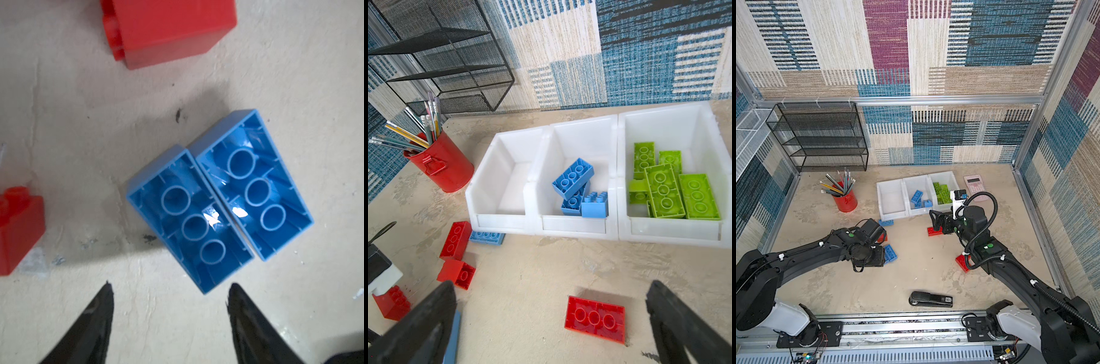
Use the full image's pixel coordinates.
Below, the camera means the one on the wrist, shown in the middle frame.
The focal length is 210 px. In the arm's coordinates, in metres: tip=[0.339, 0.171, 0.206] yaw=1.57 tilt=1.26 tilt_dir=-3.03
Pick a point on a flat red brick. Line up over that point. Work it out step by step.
Flat red brick: pixel (594, 318)
Spot straight below the gripper: (606, 352)
Gap right in the picture ≈ -0.005 m
Gap up in the picture ≈ 0.026 m
Picture right, in the arm's axes = (cos(yaw), sin(yaw)) = (cos(1.57), sin(1.57)) = (0.001, 1.000)
Picture up, in the arm's axes = (-sin(yaw), cos(yaw)) = (-1.000, 0.001)
Move = gap right × picture right + gap up × picture up = -0.005 × (0.001, 1.000) + 0.026 × (-1.000, 0.001) = (-0.026, -0.005) m
Goal = tip + move = (0.339, 0.171) + (-0.026, -0.005) = (0.313, 0.166) m
Distance to move = √((-0.026)² + (-0.005)²) = 0.026 m
Lined up already (within 0.02 m)? 0.026 ≥ 0.02, so no
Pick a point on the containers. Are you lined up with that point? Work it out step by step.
Containers: pixel (578, 125)
Spot straight below the gripper: (606, 352)
Gap right in the picture ≈ 0.019 m (as if seen from straight overhead; perspective puts the point's pixel left of the landing spot)
Gap up in the picture ≈ 0.280 m
Picture right, in the arm's axes = (cos(yaw), sin(yaw)) = (cos(1.57), sin(1.57)) = (0.001, 1.000)
Picture up, in the arm's axes = (-sin(yaw), cos(yaw)) = (-1.000, 0.001)
Move = gap right × picture right + gap up × picture up = 0.019 × (0.001, 1.000) + 0.280 × (-1.000, 0.001) = (-0.280, 0.019) m
Goal = tip + move = (0.339, 0.171) + (-0.280, 0.019) = (0.059, 0.190) m
Distance to move = √((-0.280)² + 0.019²) = 0.281 m
Lined up (within 0.02 m)? 0.281 ≥ 0.02, so no
